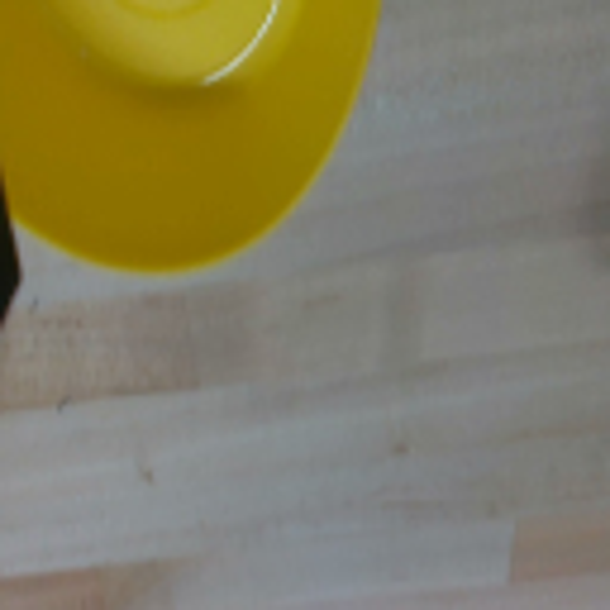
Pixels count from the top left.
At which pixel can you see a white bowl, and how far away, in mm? I'd need a view that shows the white bowl, and this one doesn't.
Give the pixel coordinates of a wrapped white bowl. The camera can't see the wrapped white bowl from here.
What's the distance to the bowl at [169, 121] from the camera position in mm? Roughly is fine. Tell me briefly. 174 mm, roughly.
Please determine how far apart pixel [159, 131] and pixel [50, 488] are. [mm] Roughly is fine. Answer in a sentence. I get 145 mm.
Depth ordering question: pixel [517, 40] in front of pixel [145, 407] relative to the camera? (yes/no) Yes
